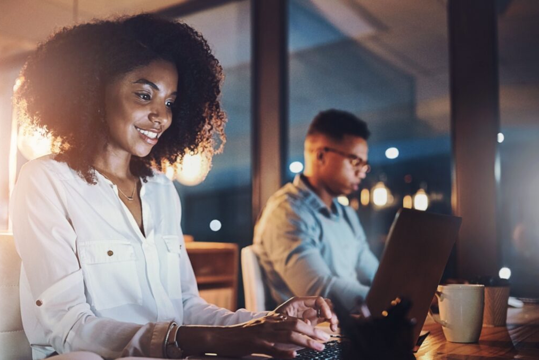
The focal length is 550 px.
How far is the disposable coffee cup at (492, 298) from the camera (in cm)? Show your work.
Endpoints: (492, 276), (492, 326)
Actual size ≈ 14.5 cm
Apparent size = 326 - 276 = 50 px
Depth = focal length × actual size / apparent size = 550 × 14.5 / 50 = 159.5 cm
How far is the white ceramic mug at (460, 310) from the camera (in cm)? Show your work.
Endpoints: (457, 284), (457, 343)
Actual size ≈ 14.0 cm
Apparent size = 343 - 284 = 59 px
Depth = focal length × actual size / apparent size = 550 × 14.0 / 59 = 130.5 cm
